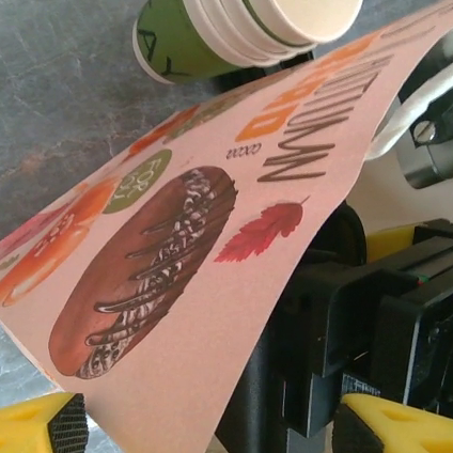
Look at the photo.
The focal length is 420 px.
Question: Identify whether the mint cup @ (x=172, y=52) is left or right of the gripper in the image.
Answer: Confirmed: left.

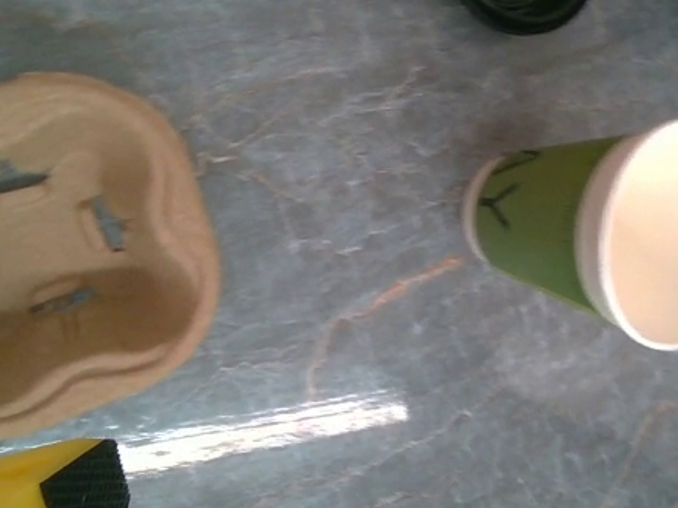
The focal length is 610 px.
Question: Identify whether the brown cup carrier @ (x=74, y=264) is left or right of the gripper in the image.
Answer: Confirmed: left.

